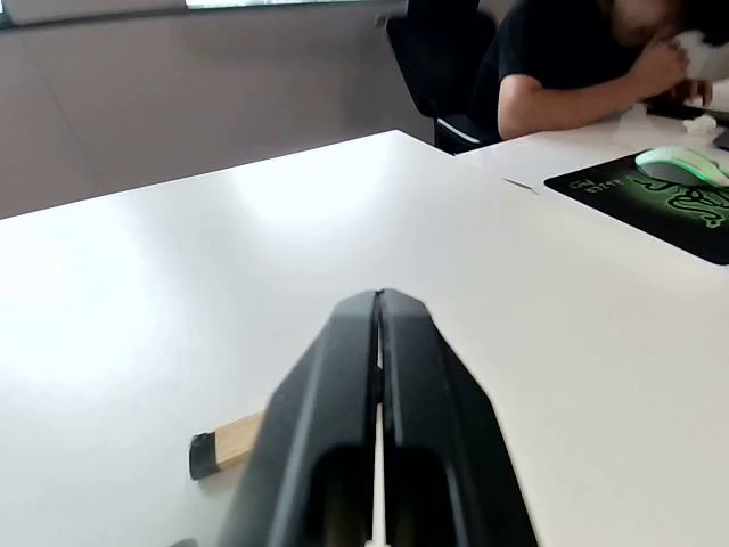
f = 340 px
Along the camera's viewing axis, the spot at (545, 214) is 44.1 centimetres out.
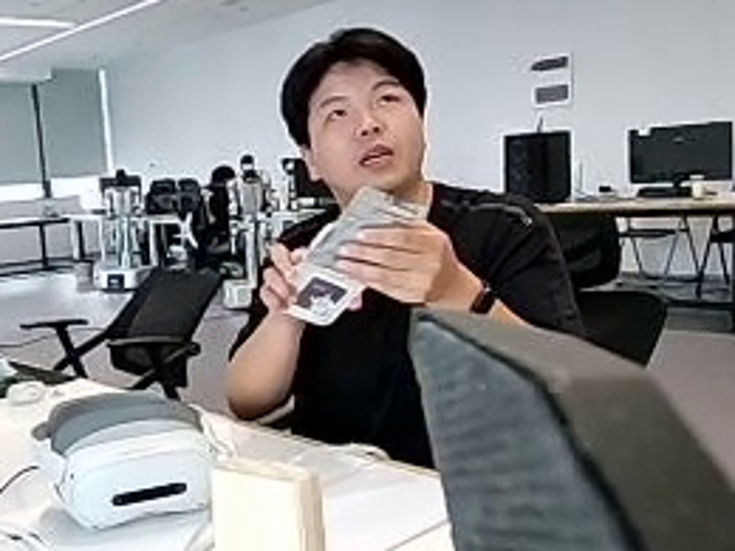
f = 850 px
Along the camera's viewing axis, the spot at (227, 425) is 110.2 centimetres out.
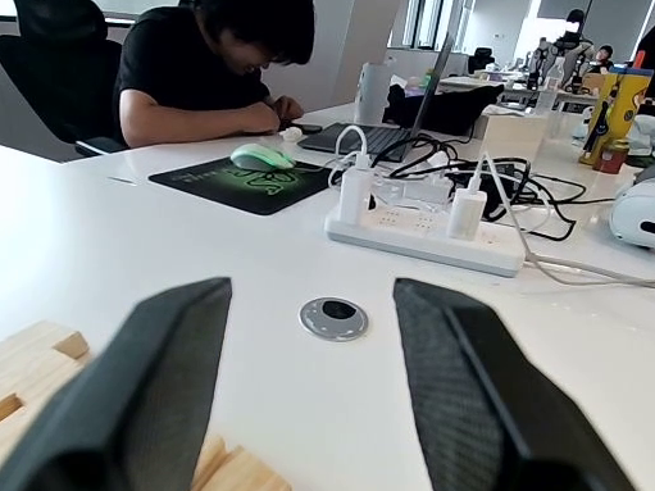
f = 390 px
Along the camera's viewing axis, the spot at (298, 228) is 49.3 centimetres out.
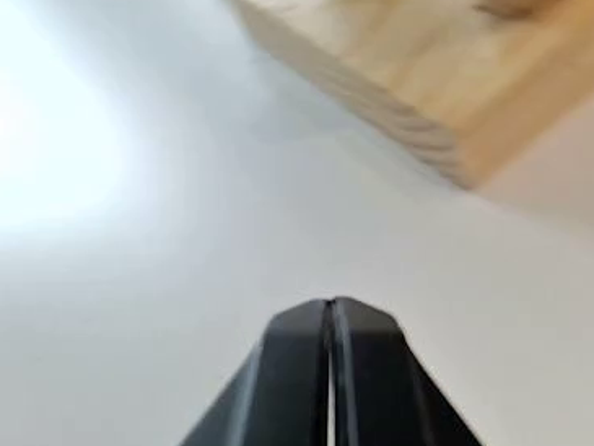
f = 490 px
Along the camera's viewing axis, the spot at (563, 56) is 14.5 centimetres out.
